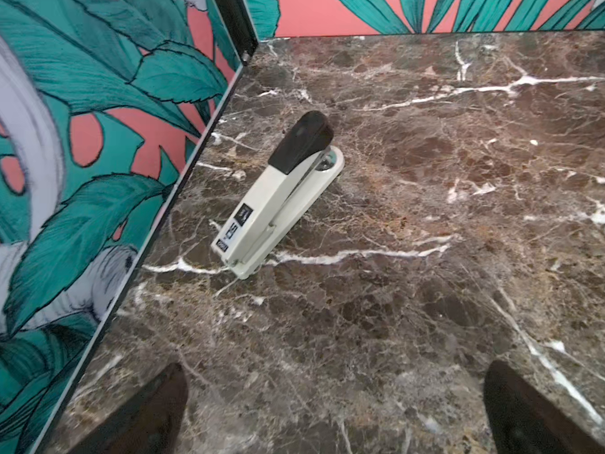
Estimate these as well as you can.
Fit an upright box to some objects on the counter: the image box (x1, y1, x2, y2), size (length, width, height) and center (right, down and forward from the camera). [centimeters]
1. white and black stapler: [211, 111, 344, 279], [14.8, 2.9, 5.9], [-1.7, -3.0, 27.5] cm

